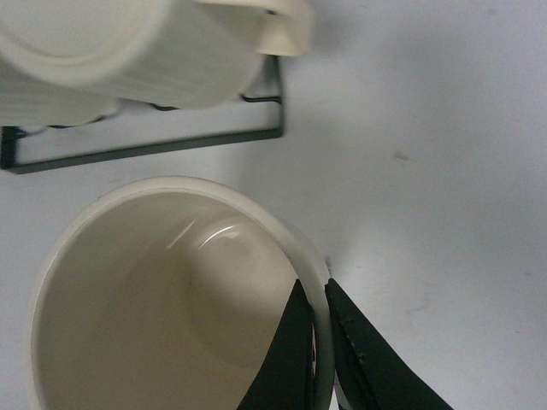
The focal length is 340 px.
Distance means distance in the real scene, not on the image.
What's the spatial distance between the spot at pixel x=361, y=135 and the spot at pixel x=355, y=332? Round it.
18 centimeters
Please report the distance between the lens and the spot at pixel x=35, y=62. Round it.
10 centimeters
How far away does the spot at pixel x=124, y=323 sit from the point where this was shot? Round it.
13 centimeters
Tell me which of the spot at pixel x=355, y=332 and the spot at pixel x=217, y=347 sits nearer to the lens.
the spot at pixel x=355, y=332
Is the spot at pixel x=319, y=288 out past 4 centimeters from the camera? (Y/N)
Y
